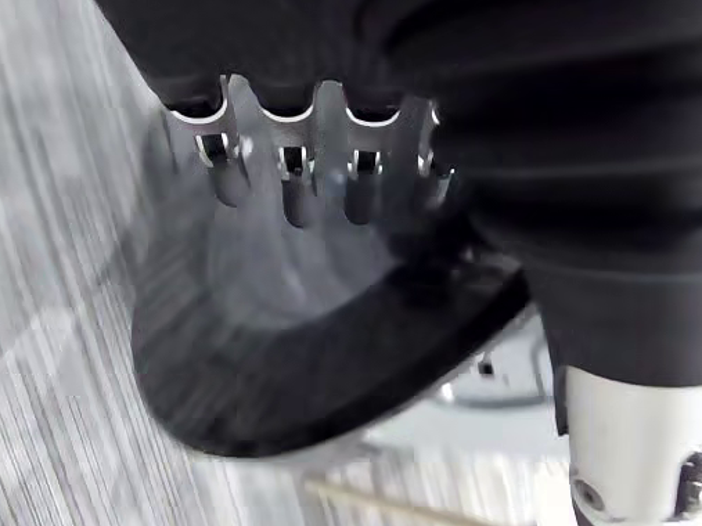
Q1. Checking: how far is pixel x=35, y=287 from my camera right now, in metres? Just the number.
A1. 0.512

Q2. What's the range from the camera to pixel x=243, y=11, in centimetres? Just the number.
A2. 6.5

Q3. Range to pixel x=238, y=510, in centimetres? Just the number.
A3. 61.9

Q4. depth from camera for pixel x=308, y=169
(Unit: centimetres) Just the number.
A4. 14.8

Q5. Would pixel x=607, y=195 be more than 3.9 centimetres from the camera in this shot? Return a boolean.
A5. True

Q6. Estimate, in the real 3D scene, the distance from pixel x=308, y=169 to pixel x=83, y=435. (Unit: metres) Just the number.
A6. 0.533

